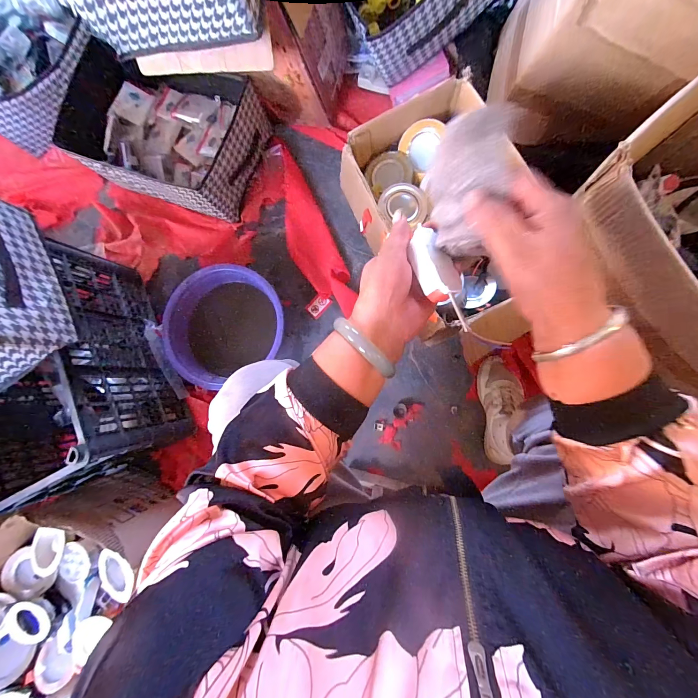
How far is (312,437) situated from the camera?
0.868 ft

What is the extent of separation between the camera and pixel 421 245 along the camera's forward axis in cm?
29.1

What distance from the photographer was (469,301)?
0.550 metres

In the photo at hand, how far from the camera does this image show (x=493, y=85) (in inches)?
27.97

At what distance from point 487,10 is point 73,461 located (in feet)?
4.042

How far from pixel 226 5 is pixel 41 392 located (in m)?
0.933

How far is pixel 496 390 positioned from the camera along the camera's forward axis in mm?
693

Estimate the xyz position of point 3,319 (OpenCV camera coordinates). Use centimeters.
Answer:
(-50.6, -4.4, 46.2)

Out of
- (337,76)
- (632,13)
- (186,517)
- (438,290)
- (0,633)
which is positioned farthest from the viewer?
(337,76)

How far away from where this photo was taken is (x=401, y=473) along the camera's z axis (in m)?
0.759

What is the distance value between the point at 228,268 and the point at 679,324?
0.844 m

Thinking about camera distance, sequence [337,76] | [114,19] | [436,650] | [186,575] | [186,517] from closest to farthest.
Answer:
[436,650] → [186,575] → [186,517] → [114,19] → [337,76]

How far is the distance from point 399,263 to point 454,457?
0.616 m

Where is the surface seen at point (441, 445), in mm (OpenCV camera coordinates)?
(224, 234, 763)

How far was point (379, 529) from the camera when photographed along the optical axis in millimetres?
254

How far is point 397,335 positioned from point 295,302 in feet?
2.098

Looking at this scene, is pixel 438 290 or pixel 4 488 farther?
pixel 4 488

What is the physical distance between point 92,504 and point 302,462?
61.4cm

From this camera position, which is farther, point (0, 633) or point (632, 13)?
point (0, 633)

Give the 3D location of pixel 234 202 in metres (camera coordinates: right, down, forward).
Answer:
(-0.307, -0.392, 0.842)

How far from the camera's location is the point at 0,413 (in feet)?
2.383

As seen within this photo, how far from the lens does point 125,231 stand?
2.985 feet

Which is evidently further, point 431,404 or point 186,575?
point 431,404
